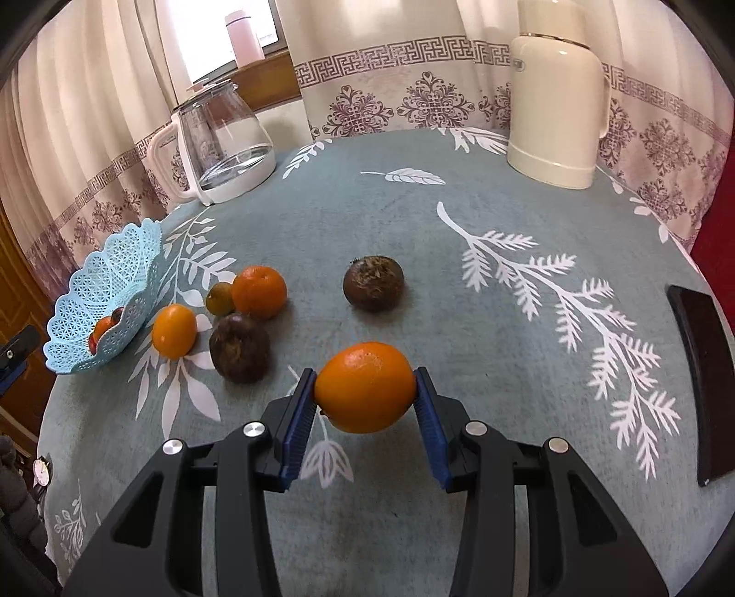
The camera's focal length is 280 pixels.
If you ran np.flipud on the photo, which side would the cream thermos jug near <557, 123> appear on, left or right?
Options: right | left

right

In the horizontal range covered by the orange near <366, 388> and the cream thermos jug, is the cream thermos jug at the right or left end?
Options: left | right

right

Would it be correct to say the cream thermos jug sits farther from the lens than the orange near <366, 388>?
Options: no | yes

yes

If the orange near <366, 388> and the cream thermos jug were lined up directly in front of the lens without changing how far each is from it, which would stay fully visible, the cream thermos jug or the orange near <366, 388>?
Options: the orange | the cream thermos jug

the orange

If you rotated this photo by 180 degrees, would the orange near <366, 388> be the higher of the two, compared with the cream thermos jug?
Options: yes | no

yes

